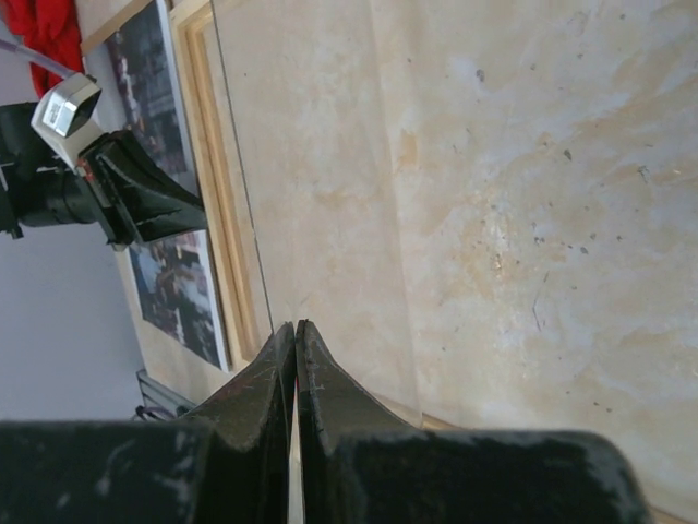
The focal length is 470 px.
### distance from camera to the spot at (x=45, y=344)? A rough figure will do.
0.76 m

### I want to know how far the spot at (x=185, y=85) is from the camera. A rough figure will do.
0.41 m

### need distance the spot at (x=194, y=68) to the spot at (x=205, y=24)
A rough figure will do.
0.04 m

